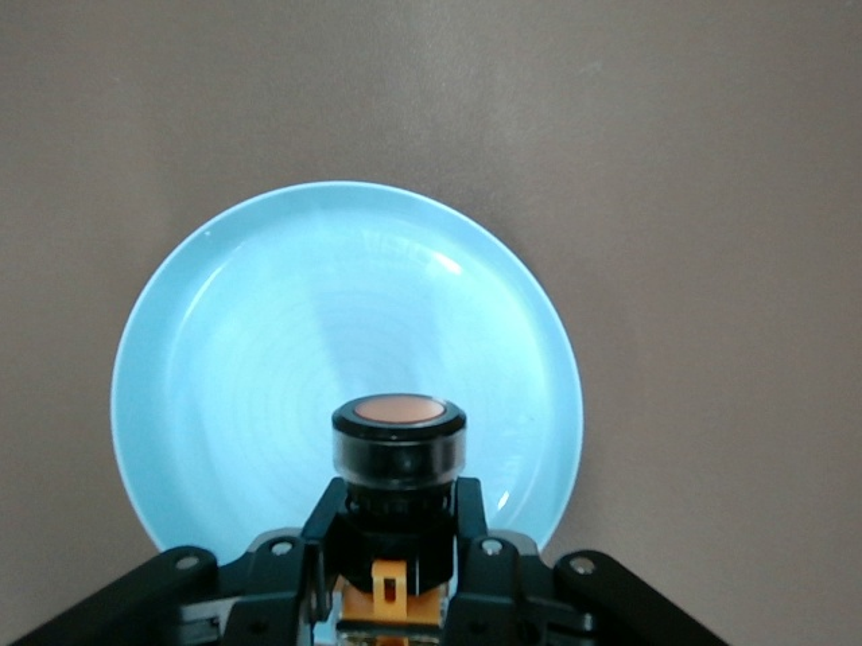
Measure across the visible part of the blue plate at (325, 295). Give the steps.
Actual span: about 18.1 cm
Edge pixels: (114, 380), (572, 356)
Span in pixels = sqrt((572 - 114)^2 + (380 - 356)^2) = 459 px
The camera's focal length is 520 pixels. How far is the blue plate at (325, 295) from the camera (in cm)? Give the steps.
Depth = focal length * actual span / span in pixels = 520 * 18.1 / 459 = 20.5 cm
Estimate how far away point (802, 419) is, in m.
0.218
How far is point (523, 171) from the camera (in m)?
0.211
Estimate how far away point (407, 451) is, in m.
0.129
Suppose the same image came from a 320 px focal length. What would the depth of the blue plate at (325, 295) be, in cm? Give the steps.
Depth = focal length * actual span / span in pixels = 320 * 18.1 / 459 = 12.6 cm
